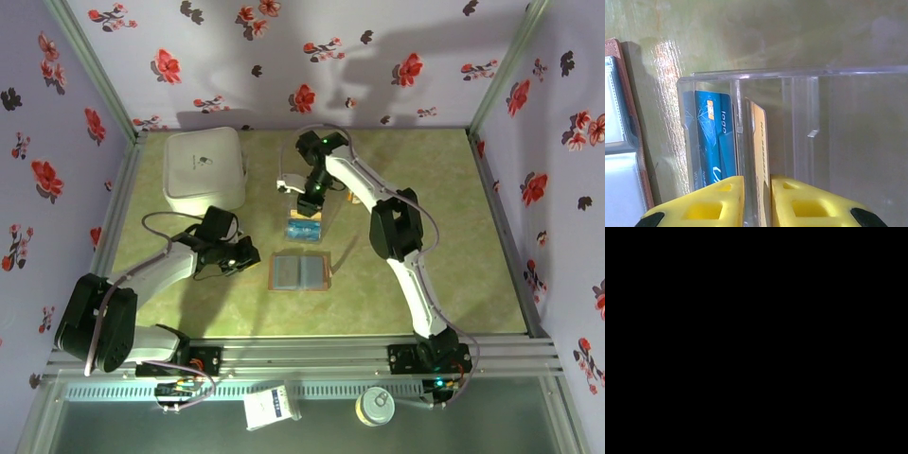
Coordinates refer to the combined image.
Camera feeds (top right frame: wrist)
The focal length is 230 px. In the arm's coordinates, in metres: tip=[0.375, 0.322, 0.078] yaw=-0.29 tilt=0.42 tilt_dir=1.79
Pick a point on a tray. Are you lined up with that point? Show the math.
Tray: pixel (827, 72)
Where the gripper would land: (775, 145)
Error right in the picture ≈ 0.033 m
Error up in the picture ≈ 0.046 m
Picture right, in the arm's axes = (cos(yaw), sin(yaw)) = (cos(-0.29), sin(-0.29)) = (0.958, -0.286)
Picture up, in the arm's axes = (-sin(yaw), cos(yaw)) = (0.286, 0.958)
Move = error right × picture right + error up × picture up = 0.033 × (0.958, -0.286) + 0.046 × (0.286, 0.958) = (0.045, 0.035) m
Goal = tip + move = (0.375, 0.322) + (0.045, 0.035) = (0.420, 0.357) m
Length of the move = √(0.045² + 0.035²) = 0.057 m
Lined up (within 0.02 m)? 0.057 ≥ 0.02, so no
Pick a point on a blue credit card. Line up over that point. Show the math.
Blue credit card: pixel (714, 137)
Where the gripper would land: (775, 145)
Error right in the picture ≈ -0.031 m
Error up in the picture ≈ 0.010 m
Picture right, in the arm's axes = (cos(yaw), sin(yaw)) = (cos(-0.29), sin(-0.29)) = (0.958, -0.286)
Picture up, in the arm's axes = (-sin(yaw), cos(yaw)) = (0.286, 0.958)
Move = error right × picture right + error up × picture up = -0.031 × (0.958, -0.286) + 0.010 × (0.286, 0.958) = (-0.027, 0.018) m
Goal = tip + move = (0.375, 0.322) + (-0.027, 0.018) = (0.348, 0.340) m
Length of the move = √((-0.027)² + 0.018²) = 0.032 m
Already lined up (within 0.02 m)? 0.032 ≥ 0.02, so no
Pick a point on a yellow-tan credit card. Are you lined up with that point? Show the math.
Yellow-tan credit card: pixel (761, 143)
Where the gripper would land: (775, 145)
Error right in the picture ≈ 0.001 m
Error up in the picture ≈ 0.017 m
Picture right, in the arm's axes = (cos(yaw), sin(yaw)) = (cos(-0.29), sin(-0.29)) = (0.958, -0.286)
Picture up, in the arm's axes = (-sin(yaw), cos(yaw)) = (0.286, 0.958)
Move = error right × picture right + error up × picture up = 0.001 × (0.958, -0.286) + 0.017 × (0.286, 0.958) = (0.006, 0.016) m
Goal = tip + move = (0.375, 0.322) + (0.006, 0.016) = (0.381, 0.338) m
Length of the move = √(0.006² + 0.016²) = 0.017 m
Lined up (within 0.02 m)? 0.017 < 0.02, so yes
